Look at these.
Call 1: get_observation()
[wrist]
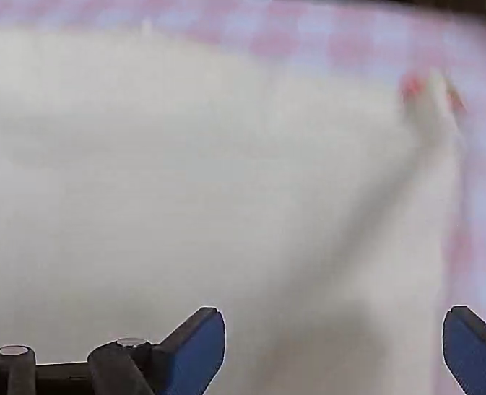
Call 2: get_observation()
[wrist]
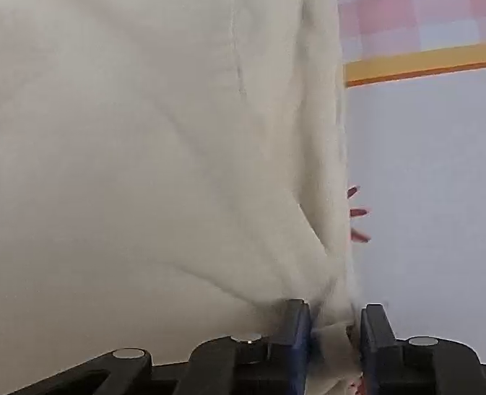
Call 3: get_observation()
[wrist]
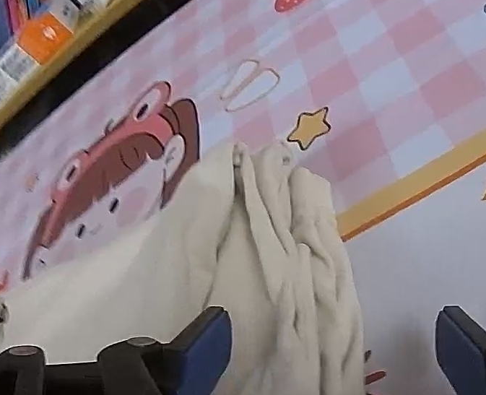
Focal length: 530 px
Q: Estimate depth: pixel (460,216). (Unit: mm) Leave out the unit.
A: 186
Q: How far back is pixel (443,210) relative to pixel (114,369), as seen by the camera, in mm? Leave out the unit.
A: 107
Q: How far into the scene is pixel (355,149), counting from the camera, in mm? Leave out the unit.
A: 240
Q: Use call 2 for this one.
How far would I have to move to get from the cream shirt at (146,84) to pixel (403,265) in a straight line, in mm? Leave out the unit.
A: 120
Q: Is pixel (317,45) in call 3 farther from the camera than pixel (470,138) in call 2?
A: yes
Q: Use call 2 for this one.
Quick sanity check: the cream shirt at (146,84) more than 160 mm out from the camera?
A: yes
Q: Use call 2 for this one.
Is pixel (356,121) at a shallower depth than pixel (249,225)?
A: no
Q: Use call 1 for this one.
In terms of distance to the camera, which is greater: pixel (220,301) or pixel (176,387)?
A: pixel (220,301)
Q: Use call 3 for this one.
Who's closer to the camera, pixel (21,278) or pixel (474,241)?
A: pixel (474,241)
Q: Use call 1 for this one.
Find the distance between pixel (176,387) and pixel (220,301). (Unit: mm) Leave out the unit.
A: 114
